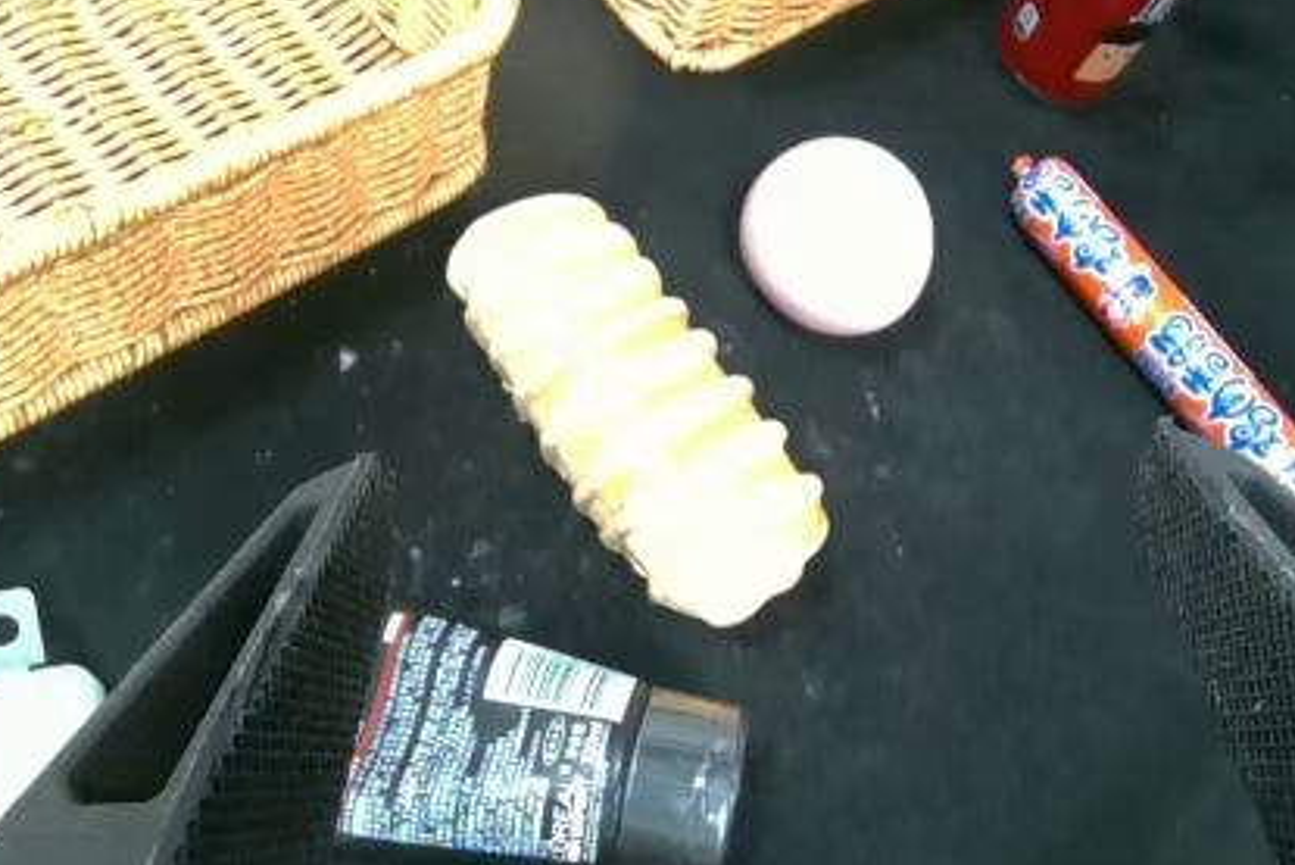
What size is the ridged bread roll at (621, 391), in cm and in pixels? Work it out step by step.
Real span ~ 14.3 cm
Edges: (487, 217), (776, 593)
Apparent span = sqrt((776 - 487)**2 + (593 - 217)**2) = 474 px
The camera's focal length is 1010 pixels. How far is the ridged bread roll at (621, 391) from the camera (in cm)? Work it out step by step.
Distance = focal length * real span / apparent span = 1010 * 14.3 / 474 = 30.5 cm
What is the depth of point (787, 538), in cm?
29.1
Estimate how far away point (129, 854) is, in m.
0.07
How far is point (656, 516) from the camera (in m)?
0.28
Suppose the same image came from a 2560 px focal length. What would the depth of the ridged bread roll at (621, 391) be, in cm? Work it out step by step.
Distance = focal length * real span / apparent span = 2560 * 14.3 / 474 = 77.2 cm
